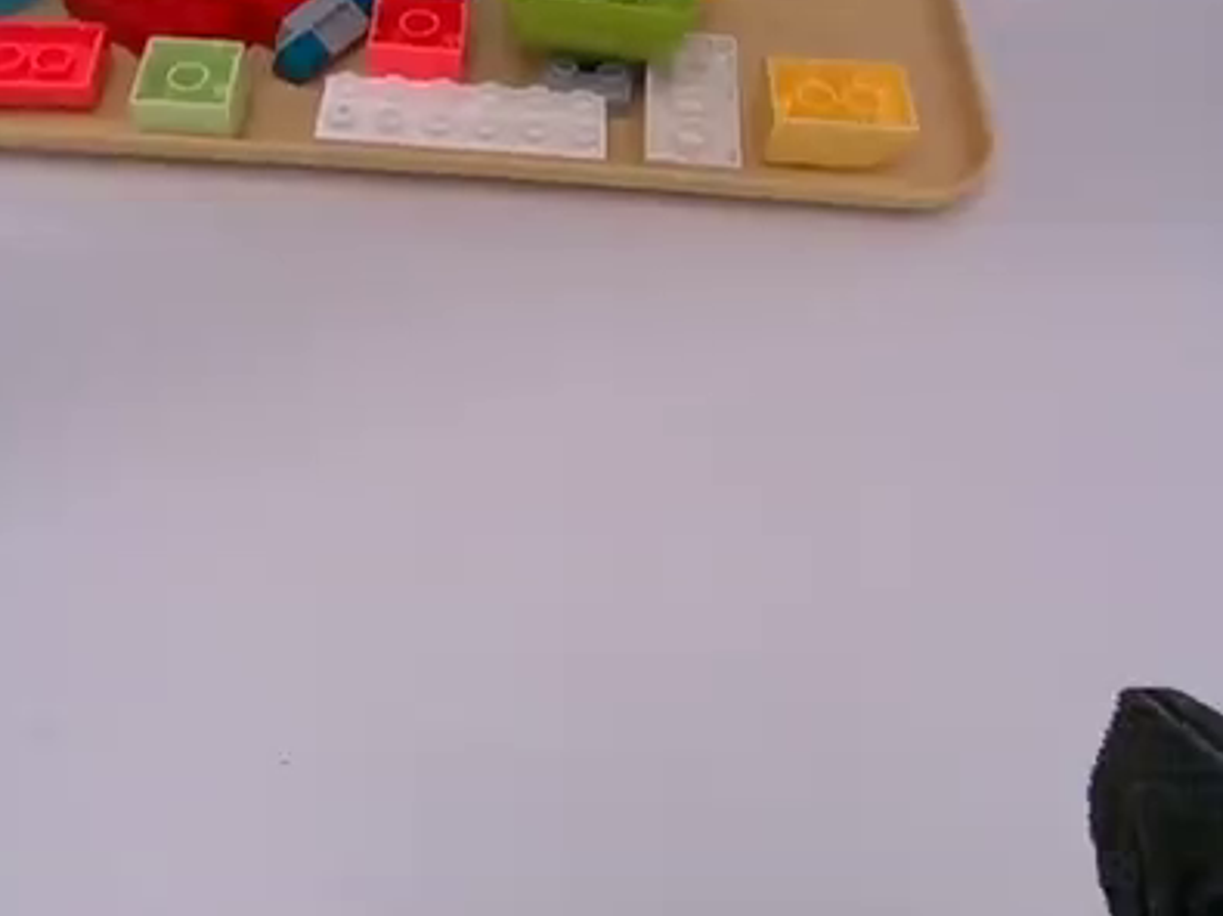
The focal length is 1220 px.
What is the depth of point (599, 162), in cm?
39.8
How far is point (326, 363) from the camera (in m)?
0.361
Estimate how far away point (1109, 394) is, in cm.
37.0
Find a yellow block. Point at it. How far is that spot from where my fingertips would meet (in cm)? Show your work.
Where the fingertips would meet: at (526, 765), depth ≈ 9.5 cm
Yellow block: at (840, 112), depth ≈ 40.3 cm
Forward = object depth − fingertip depth = 40.3 − 9.5 = 30.8 cm
Right of the fingertips ≈ 10.6 cm
Down from the fingertips ≈ -10.4 cm
Straight-line distance = √(forward² + right² + down²) = √(30.8² + 10.6² + (-10.4)²) = 34.2 cm
